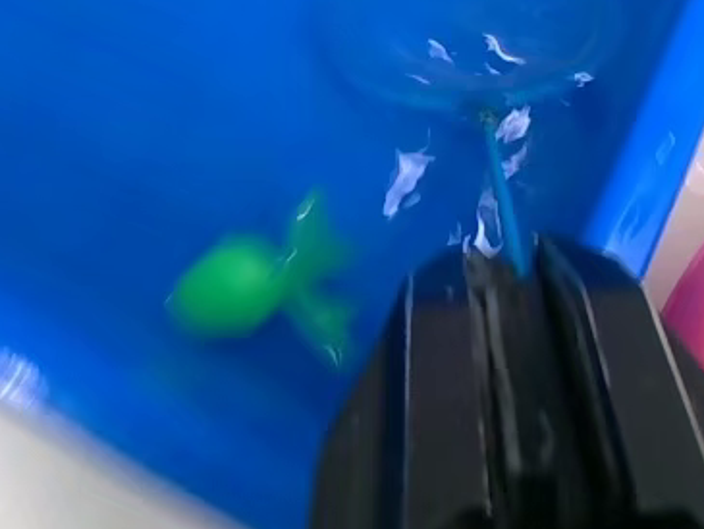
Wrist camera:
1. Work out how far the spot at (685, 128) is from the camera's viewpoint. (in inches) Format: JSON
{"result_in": 4.0}
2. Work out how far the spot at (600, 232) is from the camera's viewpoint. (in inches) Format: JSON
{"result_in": 4.0}
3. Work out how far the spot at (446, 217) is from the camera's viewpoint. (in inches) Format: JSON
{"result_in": 6.3}
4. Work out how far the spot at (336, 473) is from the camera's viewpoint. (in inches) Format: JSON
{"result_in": 2.4}
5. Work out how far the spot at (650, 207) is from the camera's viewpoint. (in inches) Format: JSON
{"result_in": 4.0}
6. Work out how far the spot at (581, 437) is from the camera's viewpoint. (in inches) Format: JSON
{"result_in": 2.5}
